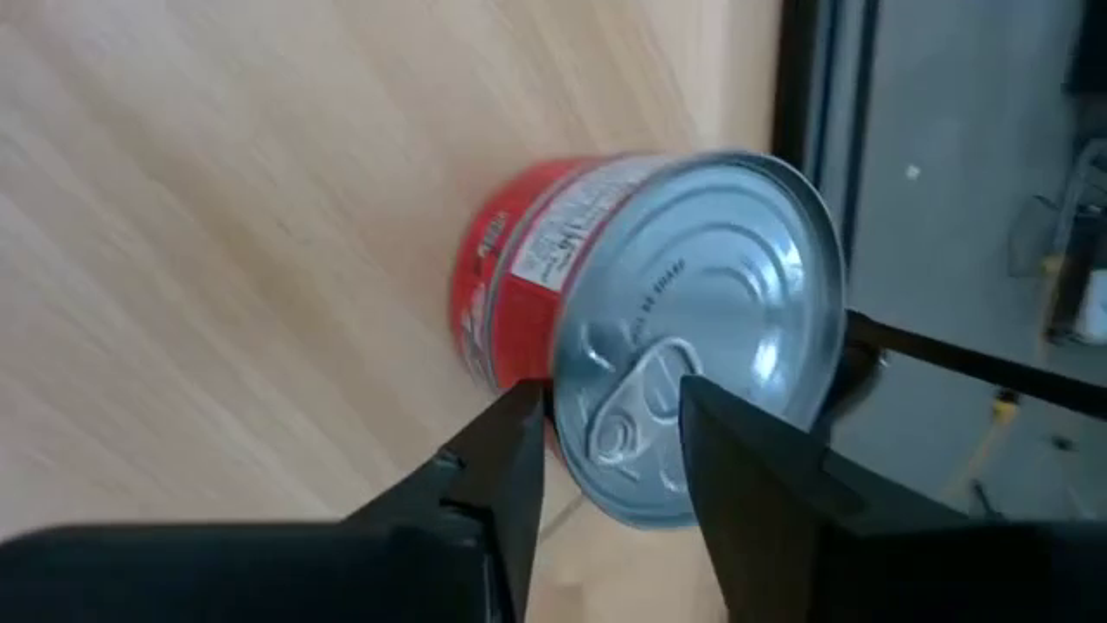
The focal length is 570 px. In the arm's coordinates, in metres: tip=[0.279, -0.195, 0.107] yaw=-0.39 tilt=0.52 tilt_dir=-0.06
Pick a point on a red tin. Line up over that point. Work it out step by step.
Red tin: pixel (649, 355)
Spot straight below the gripper: (584, 392)
Error right in the picture ≈ 0.016 m
Error up in the picture ≈ 0.006 m
Picture right, in the arm's axes = (cos(yaw), sin(yaw)) = (cos(-0.39), sin(-0.39)) = (0.925, -0.380)
Picture up, in the arm's axes = (-sin(yaw), cos(yaw)) = (0.380, 0.925)
Move = error right * picture right + error up * picture up = 0.016 * (0.925, -0.380) + 0.006 * (0.380, 0.925) = (0.017, -0.001) m
Target = tip + move = (0.279, -0.195) + (0.017, -0.001) = (0.296, -0.196) m
Length of the move = sqrt(0.017^2 + (-0.001)^2) = 0.017 m
Lined up already (within 0.02 m)? 0.017 < 0.02, so yes
